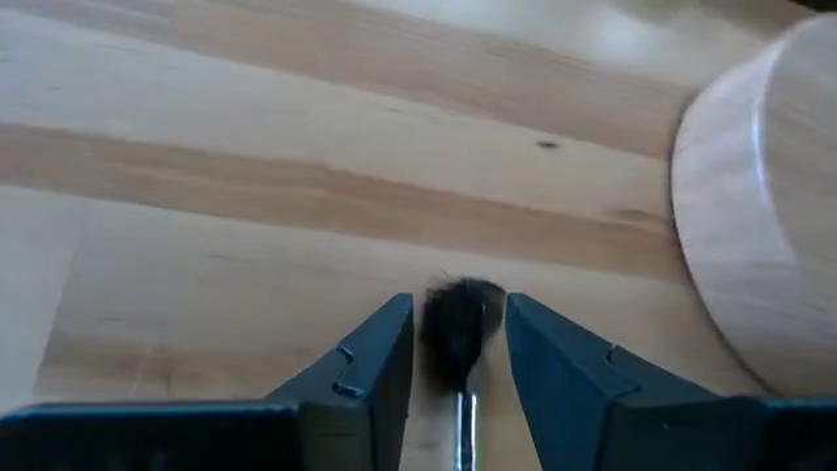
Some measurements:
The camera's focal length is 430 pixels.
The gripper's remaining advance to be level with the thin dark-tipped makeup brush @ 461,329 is 9 mm.
